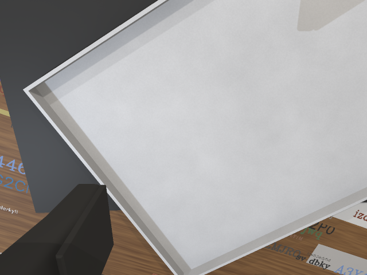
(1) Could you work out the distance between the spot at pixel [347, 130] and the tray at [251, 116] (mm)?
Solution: 65 millimeters
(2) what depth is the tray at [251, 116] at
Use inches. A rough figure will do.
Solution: 7 inches
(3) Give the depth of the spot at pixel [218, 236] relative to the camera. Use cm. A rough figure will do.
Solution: 23 centimeters
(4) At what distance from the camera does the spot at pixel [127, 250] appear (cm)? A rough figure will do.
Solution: 24 centimeters
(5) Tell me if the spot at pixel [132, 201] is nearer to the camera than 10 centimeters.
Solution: Nope
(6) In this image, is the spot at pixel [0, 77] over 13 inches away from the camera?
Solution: Nope
